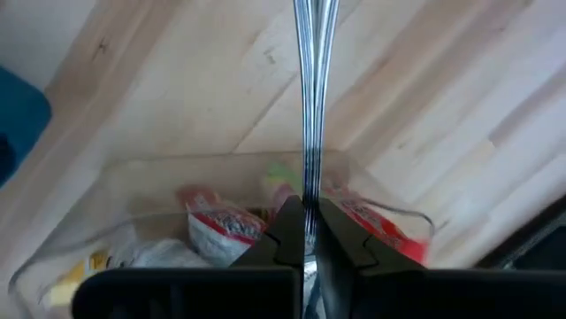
> The point at (126, 85) further away than the point at (80, 228)? (yes/no)
no
> The point at (486, 72) further away than the point at (318, 70)? (yes/no)
yes
> The point at (65, 198) further away than the point at (34, 298)? (yes/no)
no
> depth of the point at (547, 190)
Use inches.
roughly 16.1 in
> The point at (318, 70) is how far from the point at (486, 72), in inches?
roughly 10.8 in
